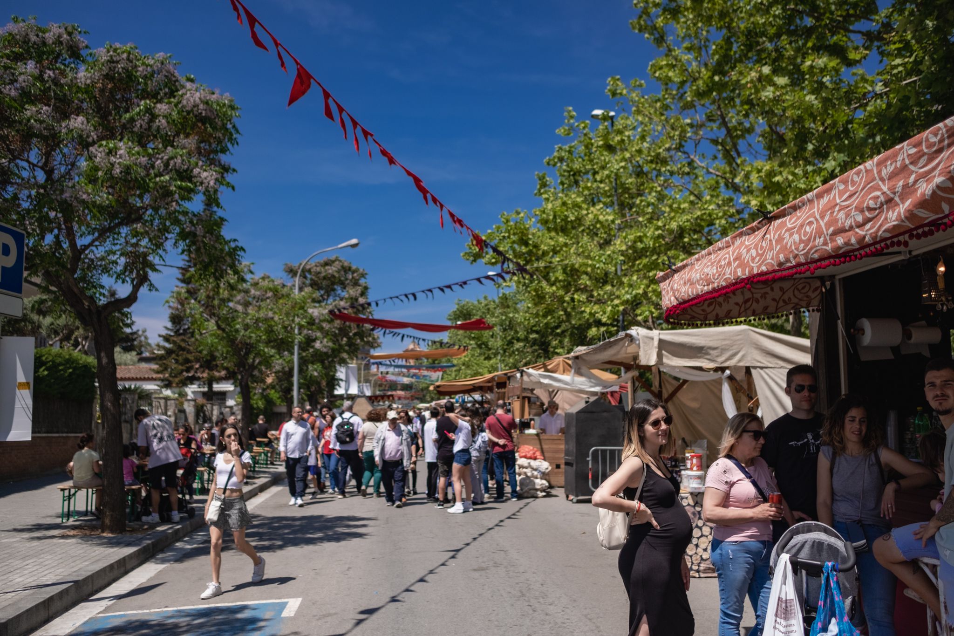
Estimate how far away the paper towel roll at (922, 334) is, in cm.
613.7
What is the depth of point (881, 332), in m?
6.035
